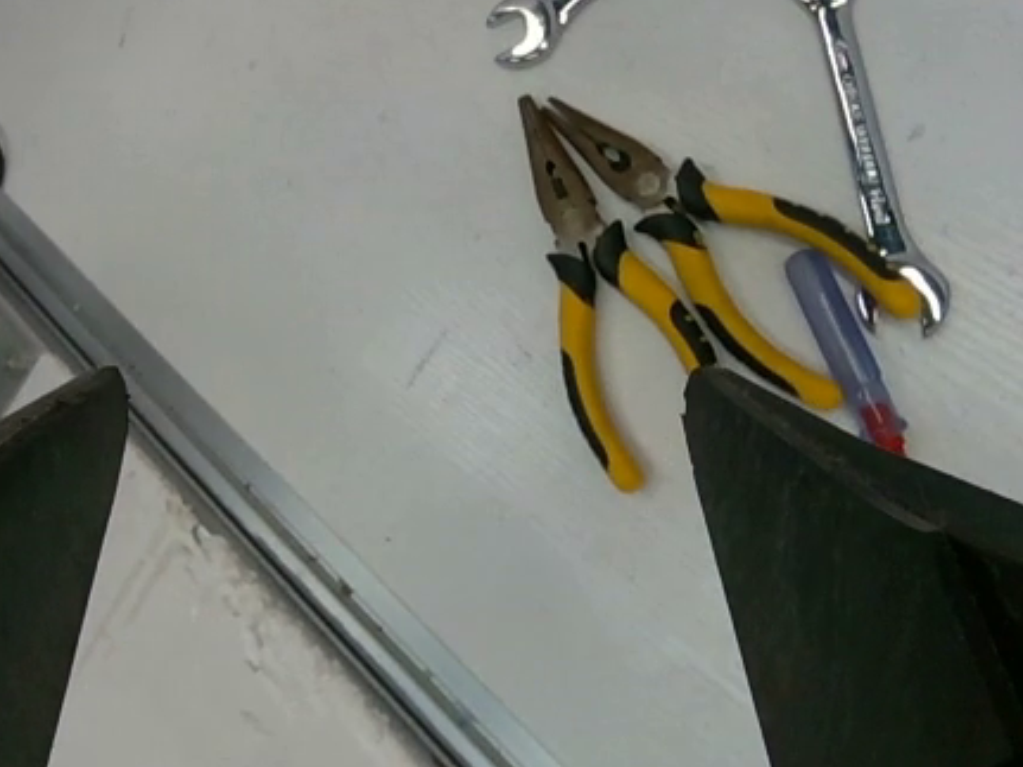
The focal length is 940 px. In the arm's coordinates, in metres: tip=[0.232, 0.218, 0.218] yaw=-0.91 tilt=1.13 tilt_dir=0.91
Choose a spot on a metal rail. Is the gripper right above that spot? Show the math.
Metal rail: pixel (473, 734)
Spot straight below the gripper: (693, 429)
Error right in the picture ≈ -0.096 m
Error up in the picture ≈ -0.119 m
Picture right, in the arm's axes = (cos(yaw), sin(yaw)) = (cos(-0.91), sin(-0.91)) = (0.614, -0.790)
Picture up, in the arm's axes = (-sin(yaw), cos(yaw)) = (0.790, 0.614)
Move = error right × picture right + error up × picture up = -0.096 × (0.614, -0.790) + (-0.119) × (0.790, 0.614) = (-0.153, 0.003) m
New position = tip + move = (0.232, 0.218) + (-0.153, 0.003) = (0.079, 0.221) m
Length of the move = √((-0.153)² + 0.003²) = 0.153 m
Lined up (within 0.02 m)? 0.153 ≥ 0.02, so no
